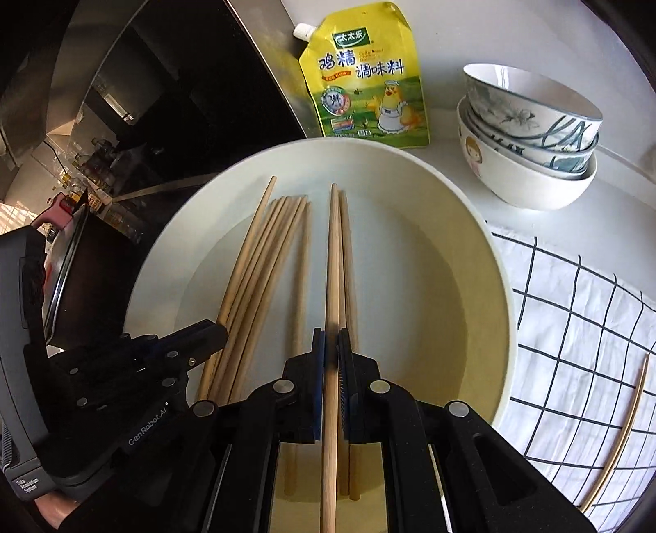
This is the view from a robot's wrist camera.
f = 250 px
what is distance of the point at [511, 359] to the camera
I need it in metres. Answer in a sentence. The z-distance from the camera to the point at [511, 359] is 0.082 metres.
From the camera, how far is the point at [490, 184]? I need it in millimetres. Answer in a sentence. The z-distance from the camera to the point at [490, 184] is 164 millimetres.
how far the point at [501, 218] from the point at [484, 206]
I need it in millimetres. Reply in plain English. Straight-line distance, the point at [501, 218] to the point at [484, 206]: 20 millimetres.
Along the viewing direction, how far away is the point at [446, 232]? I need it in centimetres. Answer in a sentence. Measured from the camera, the point at [446, 232] is 14.6 centimetres away.
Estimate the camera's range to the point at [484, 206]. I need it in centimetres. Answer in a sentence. Relative to the camera, the point at [484, 206] sits at a depth of 19.9 centimetres.
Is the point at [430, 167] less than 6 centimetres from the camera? No
